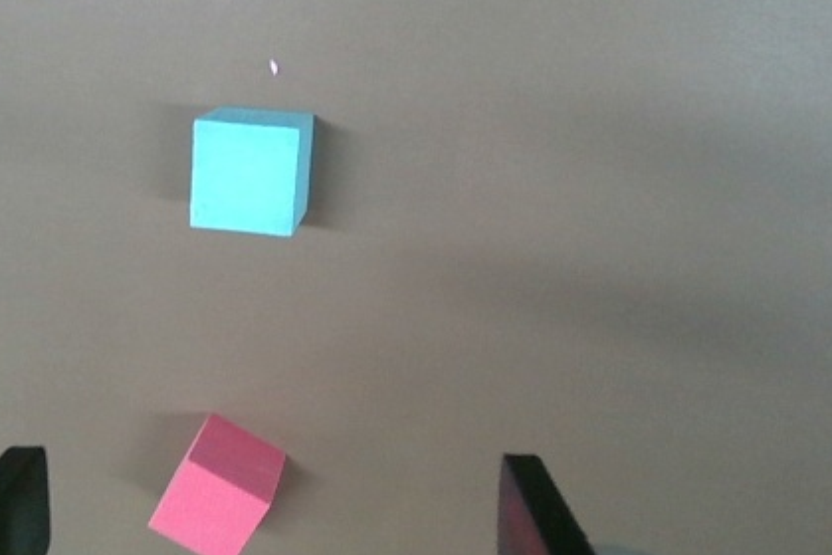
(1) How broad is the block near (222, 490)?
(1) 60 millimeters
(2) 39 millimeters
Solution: 1
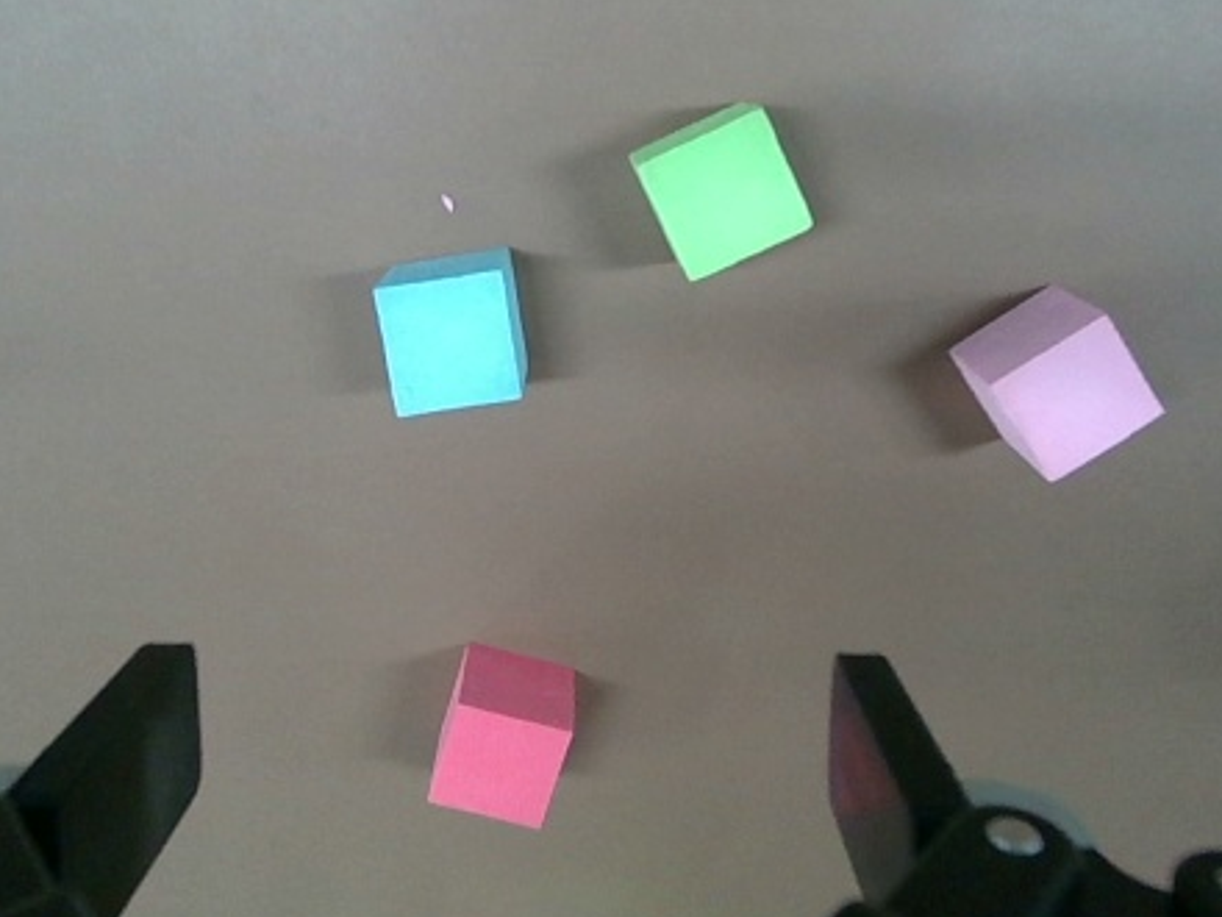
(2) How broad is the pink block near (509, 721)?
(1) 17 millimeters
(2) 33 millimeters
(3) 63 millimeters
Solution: 3
